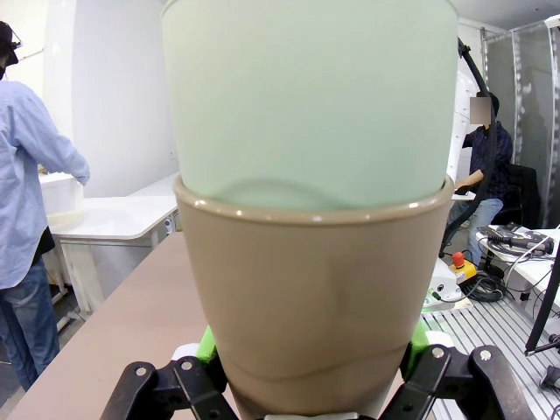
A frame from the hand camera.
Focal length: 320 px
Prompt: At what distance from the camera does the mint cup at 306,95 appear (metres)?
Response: 0.057 m

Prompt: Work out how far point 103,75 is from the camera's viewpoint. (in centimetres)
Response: 192.8 cm

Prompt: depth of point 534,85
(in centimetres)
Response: 236.0 cm

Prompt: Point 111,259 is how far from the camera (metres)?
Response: 2.051 m

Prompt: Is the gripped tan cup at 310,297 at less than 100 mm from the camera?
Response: yep

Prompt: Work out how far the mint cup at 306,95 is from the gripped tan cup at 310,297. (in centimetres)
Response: 4.3 cm

